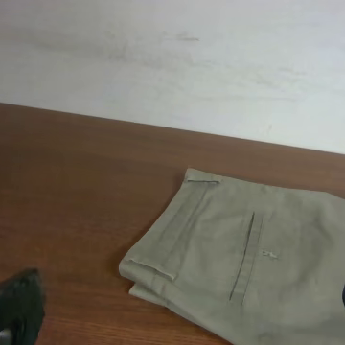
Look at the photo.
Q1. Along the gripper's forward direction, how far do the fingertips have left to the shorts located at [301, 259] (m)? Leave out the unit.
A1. 0.208

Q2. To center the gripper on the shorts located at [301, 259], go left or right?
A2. right

